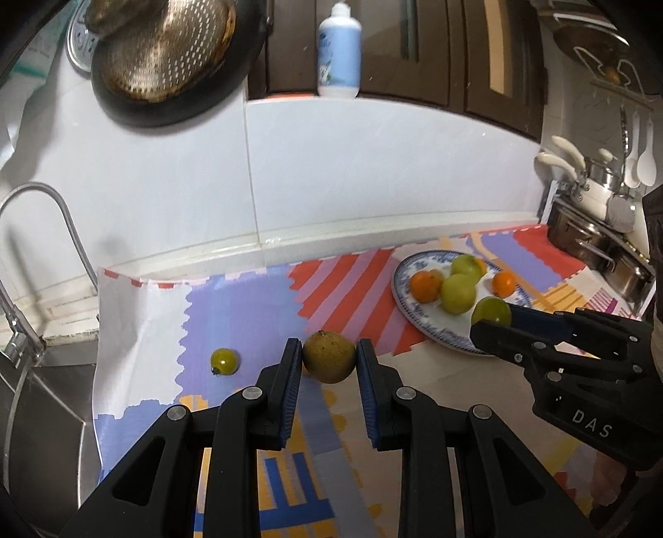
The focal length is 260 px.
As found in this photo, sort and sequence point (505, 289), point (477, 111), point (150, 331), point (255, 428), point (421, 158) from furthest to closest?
point (477, 111) > point (421, 158) > point (505, 289) > point (150, 331) > point (255, 428)

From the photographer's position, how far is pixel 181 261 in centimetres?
32.8

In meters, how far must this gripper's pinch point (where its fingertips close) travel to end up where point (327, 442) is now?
0.11

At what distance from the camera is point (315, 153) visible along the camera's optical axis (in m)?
0.31

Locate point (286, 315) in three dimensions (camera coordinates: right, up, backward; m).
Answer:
(-0.052, -0.041, -0.305)

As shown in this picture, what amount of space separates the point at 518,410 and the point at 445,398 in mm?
88

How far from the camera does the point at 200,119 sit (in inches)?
9.22

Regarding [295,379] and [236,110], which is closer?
[295,379]

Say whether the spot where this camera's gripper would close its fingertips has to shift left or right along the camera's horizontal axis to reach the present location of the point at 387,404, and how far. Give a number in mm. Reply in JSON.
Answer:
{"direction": "right", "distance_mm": 18}

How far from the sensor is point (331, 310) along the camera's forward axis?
0.31 metres

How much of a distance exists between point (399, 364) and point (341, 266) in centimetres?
18.2

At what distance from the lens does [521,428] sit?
0.539ft

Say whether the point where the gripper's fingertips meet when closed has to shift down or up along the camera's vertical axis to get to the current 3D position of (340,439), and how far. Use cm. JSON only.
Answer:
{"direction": "down", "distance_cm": 9.8}

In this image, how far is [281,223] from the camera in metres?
0.35

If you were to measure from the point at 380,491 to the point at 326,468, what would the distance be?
47 millimetres

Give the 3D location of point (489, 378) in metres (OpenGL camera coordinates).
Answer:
(0.171, -0.104, -0.219)

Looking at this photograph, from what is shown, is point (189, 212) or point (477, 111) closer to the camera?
point (189, 212)

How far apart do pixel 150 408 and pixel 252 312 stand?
173 millimetres

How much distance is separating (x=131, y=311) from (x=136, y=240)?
0.10 meters

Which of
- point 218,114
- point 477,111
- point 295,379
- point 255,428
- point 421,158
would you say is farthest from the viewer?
point 477,111

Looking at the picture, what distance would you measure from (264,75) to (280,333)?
14.21 inches

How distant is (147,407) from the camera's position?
0.19 m

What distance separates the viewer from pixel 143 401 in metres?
0.19

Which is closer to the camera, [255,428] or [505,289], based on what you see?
[255,428]

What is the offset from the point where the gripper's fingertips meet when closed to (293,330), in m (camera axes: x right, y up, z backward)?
(-0.040, -0.021, -0.154)

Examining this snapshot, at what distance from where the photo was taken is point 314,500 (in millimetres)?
139

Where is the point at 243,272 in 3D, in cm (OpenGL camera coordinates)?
(-12.5, 1.4, -35.9)
